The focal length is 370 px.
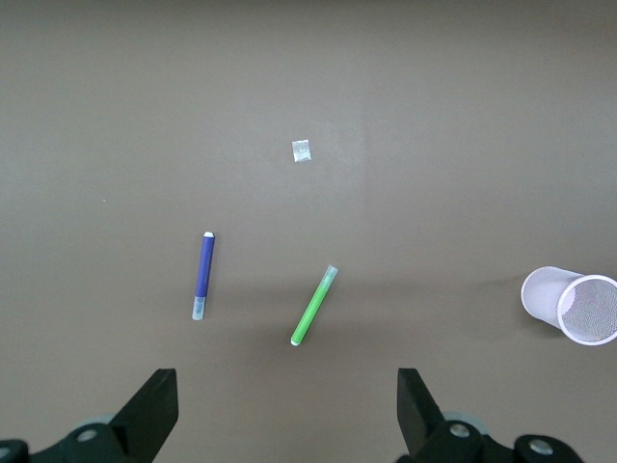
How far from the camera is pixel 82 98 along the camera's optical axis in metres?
0.532

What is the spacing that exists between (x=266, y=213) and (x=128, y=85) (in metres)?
0.268

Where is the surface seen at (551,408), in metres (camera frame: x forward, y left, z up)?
(0.579, -0.376, -0.270)

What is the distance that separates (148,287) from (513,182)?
562mm

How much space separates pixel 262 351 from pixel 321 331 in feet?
0.315

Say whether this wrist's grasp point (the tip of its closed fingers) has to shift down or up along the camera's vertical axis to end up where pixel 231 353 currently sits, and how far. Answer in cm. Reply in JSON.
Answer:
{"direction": "down", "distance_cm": 11.9}

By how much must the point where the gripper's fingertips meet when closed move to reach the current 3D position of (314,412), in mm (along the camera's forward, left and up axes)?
(419, -15, -215)

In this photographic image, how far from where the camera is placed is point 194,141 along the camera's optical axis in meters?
0.538

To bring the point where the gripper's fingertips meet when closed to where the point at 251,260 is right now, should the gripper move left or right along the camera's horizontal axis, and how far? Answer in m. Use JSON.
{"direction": "left", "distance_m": 0.080}

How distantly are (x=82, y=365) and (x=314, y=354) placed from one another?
36.3 centimetres

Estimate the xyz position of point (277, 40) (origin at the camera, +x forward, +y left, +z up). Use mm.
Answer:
(520, 48, 273)

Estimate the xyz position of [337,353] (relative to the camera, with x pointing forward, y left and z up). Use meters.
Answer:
(0.572, -0.040, -0.180)

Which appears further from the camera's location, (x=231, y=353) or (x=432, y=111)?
(x=231, y=353)

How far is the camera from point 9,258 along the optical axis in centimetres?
56.0

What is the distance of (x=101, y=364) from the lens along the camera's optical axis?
577mm

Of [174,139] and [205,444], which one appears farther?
[205,444]

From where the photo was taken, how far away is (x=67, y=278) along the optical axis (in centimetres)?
56.2

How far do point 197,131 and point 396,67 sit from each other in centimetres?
29.8

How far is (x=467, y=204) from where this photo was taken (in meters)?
0.545

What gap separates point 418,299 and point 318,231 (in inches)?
7.20

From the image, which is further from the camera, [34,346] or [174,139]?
[34,346]

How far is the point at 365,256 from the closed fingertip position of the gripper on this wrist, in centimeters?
40.2

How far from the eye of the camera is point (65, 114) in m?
0.534

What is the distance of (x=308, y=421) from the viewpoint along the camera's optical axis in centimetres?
58.5

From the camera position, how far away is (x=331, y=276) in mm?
553
